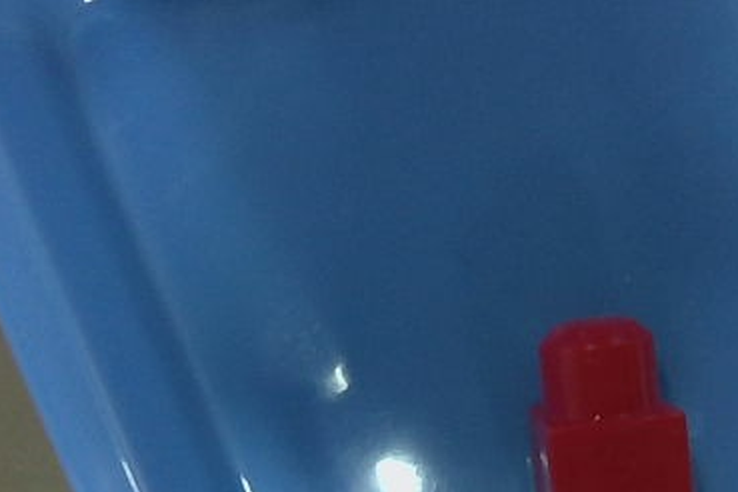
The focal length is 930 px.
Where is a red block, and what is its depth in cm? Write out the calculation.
Pixel: (617, 473)
Edges: (537, 462), (688, 449)
Span in pixels = √((688 − 537)² + (462 − 449)²) = 152 px
Physical span ≈ 3.3 cm
Distance = focal length × physical span ÷ span in pixels = 930 × 3.3 ÷ 152 = 20.2 cm
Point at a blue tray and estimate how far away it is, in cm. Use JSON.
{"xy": [155, 271], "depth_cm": 21.3}
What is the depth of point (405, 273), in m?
0.221
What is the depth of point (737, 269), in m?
0.230
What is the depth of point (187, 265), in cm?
21.5
